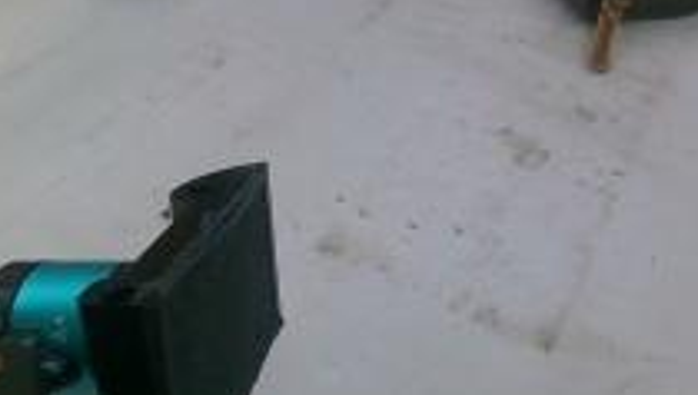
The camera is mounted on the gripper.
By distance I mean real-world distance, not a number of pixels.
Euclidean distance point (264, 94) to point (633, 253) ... 5.5 inches.
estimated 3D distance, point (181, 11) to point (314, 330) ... 6.4 inches.
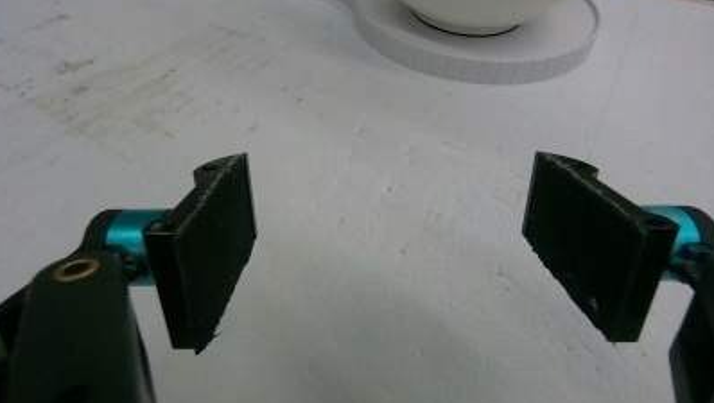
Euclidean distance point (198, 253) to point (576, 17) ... 11.4 inches.
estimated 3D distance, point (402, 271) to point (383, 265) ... 0.3 inches.
